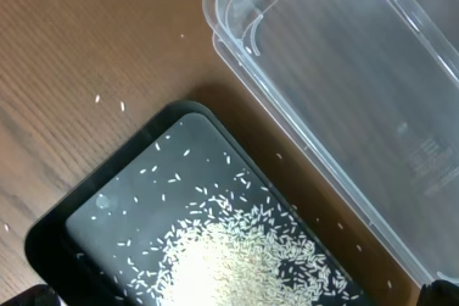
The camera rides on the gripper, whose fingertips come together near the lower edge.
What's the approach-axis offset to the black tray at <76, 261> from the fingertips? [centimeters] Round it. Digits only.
20
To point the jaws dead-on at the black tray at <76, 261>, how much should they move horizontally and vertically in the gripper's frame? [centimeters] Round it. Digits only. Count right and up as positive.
-14, -16
